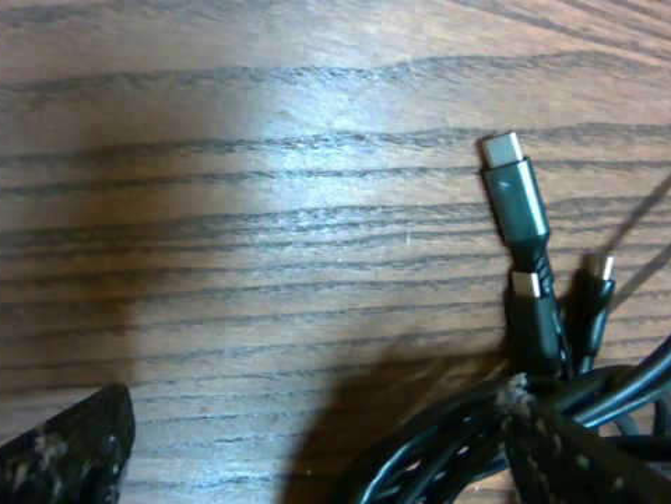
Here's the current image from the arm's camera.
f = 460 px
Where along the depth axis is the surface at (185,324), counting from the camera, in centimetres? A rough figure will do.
Approx. 11 cm.
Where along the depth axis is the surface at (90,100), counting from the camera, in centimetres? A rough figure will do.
Approx. 9 cm.
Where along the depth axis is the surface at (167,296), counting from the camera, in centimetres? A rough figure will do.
Approx. 11 cm.
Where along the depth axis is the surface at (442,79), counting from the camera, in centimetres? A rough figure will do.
Approx. 11 cm.
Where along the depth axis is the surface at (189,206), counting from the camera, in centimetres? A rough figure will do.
Approx. 10 cm.
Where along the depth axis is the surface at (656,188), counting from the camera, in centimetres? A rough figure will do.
Approx. 14 cm.
